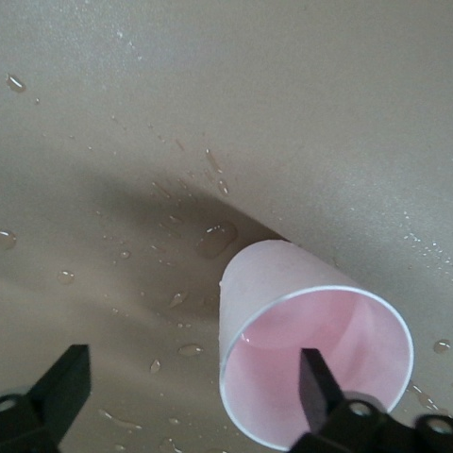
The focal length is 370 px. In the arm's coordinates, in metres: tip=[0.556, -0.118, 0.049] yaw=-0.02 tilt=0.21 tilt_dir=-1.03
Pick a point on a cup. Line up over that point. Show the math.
Cup: pixel (291, 284)
Where the gripper would land: (189, 308)
Gap right in the image ≈ 0.037 m
Gap up in the image ≈ 0.046 m
Image right, in the arm's axes = (cos(yaw), sin(yaw)) = (cos(-0.02), sin(-0.02)) = (1.000, -0.020)
Image up, in the arm's axes = (-sin(yaw), cos(yaw)) = (0.020, 1.000)
Move = gap right · image right + gap up · image up = 0.037 · (1.000, -0.020) + 0.046 · (0.020, 1.000) = (0.038, 0.045) m
Goal = tip + move = (0.556, -0.118) + (0.038, 0.045) = (0.594, -0.073) m
Distance to move = √(0.038² + 0.045²) = 0.059 m
Lined up before moving (within 0.02 m)? 0.059 ≥ 0.02, so no
